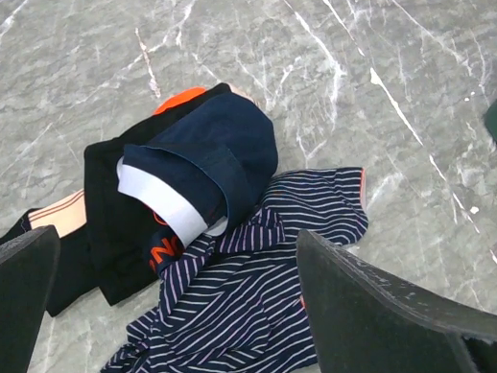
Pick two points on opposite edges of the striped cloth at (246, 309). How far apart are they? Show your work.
Real size ≈ 13.1 cm
Edge pixels: (193, 243), (294, 369)
Size in the image = √((294 - 193)² + (369 - 243)²) = 161 px
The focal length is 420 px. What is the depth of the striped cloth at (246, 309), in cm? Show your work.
Distance = focal length · real size / size in the image = 420 · 13.1 / 161 = 34.2 cm
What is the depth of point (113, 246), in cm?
35.2
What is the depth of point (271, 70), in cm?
45.2
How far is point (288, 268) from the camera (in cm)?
34.0
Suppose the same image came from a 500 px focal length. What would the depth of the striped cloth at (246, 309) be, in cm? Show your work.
Distance = focal length · real size / size in the image = 500 · 13.1 / 161 = 40.7 cm
